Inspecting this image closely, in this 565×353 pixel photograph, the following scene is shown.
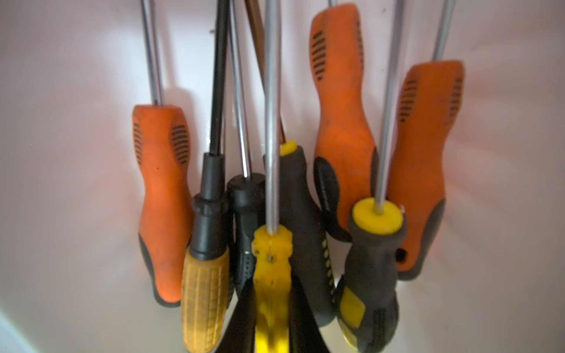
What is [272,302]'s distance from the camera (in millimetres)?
69

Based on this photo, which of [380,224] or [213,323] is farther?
[213,323]

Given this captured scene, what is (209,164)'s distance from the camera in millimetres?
77

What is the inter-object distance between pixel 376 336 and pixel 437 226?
4.7cm

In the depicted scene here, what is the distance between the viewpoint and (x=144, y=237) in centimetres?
8.5

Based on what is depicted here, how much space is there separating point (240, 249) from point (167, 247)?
31 mm

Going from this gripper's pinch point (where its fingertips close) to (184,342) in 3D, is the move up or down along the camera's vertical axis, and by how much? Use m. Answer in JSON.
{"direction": "down", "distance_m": 0.021}

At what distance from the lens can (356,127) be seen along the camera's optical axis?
0.071 meters

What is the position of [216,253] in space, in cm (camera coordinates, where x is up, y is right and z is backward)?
(-3.0, -2.4, -8.1)

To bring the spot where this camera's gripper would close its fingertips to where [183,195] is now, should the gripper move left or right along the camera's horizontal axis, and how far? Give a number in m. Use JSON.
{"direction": "left", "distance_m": 0.041}

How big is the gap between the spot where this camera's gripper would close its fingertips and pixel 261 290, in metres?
0.029

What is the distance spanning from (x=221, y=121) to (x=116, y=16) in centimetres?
5.3

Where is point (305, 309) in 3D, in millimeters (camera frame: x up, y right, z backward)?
(-41, 10, -66)

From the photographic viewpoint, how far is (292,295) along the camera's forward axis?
73 millimetres

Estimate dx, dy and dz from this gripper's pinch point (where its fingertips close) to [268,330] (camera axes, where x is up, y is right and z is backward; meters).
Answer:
(0.000, -0.003, 0.026)

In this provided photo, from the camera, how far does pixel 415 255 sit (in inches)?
3.05

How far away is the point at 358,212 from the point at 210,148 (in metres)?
0.060

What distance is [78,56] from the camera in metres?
0.072

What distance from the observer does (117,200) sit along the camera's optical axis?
0.091 m

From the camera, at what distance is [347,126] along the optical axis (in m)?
0.071

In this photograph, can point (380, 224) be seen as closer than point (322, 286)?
Yes

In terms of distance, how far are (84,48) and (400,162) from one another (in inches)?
4.98

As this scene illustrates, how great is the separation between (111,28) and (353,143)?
0.100m

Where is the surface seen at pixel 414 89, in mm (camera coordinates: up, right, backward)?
(31, 54, -76)
